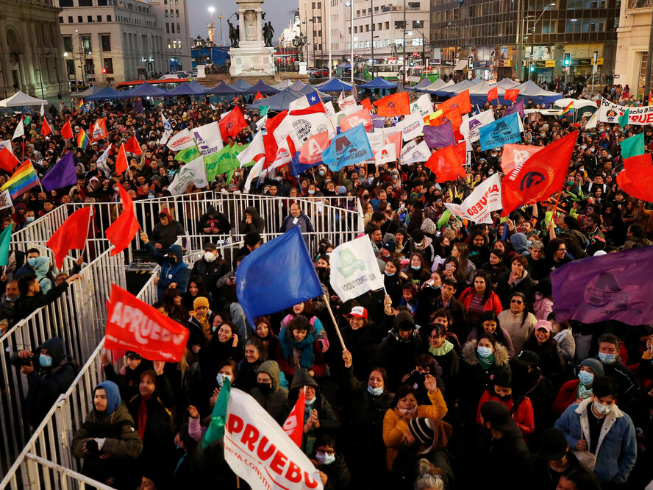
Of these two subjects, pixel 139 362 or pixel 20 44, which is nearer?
pixel 139 362

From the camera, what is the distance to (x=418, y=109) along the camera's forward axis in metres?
19.2

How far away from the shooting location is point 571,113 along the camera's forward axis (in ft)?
93.6

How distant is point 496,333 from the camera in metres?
6.62

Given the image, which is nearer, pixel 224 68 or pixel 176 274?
pixel 176 274

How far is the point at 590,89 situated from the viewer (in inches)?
2091

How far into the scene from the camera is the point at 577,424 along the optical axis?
515 centimetres

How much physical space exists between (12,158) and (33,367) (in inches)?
420

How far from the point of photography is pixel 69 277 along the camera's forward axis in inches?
319

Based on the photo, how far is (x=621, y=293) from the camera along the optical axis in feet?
20.0

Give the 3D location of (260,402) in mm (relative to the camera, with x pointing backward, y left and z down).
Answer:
(-5610, 564, 1351)

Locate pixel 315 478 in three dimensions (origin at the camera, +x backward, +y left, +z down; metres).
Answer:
(-4.04, 0.07, 1.44)

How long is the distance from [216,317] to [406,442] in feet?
8.70

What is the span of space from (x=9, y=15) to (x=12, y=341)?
6097 cm

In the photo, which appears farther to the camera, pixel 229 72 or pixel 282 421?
pixel 229 72

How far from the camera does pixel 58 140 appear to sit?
24136 mm

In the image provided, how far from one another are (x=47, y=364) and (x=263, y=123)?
15524 mm

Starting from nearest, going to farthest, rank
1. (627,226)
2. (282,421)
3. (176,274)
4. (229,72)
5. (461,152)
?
1. (282,421)
2. (176,274)
3. (627,226)
4. (461,152)
5. (229,72)

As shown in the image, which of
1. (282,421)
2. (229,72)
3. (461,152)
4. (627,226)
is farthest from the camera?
(229,72)

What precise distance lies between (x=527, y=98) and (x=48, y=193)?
81.2 ft

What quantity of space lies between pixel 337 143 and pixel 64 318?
7.13m

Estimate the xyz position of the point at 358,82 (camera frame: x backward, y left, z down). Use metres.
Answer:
(-66.27, -3.23, -16.47)

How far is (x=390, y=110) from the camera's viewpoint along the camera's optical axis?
22.0m
